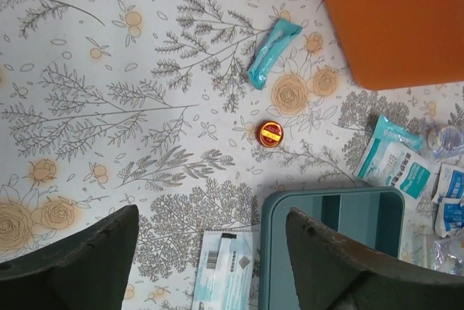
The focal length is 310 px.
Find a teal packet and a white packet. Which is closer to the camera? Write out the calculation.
Teal packet: at (286, 30), depth ≈ 28.2 cm
White packet: at (454, 174), depth ≈ 36.0 cm
Comparison: 28.2 < 36.0
Closer: teal packet
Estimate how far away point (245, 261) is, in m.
0.312
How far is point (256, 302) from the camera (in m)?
0.328
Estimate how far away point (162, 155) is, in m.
0.278
